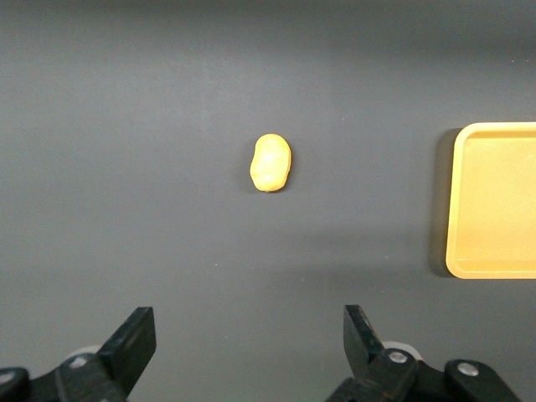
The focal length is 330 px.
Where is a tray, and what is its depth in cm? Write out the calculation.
Position in the image: (492, 215)
Edges: (491, 123), (491, 277)
Span in the image = 277 - 123 = 154 px
True span ≈ 26.2 cm
Depth = focal length × true span / span in the image = 330 × 26.2 / 154 = 56.1 cm
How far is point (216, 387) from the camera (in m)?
0.64
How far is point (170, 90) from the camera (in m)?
0.55
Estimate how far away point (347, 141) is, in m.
0.56
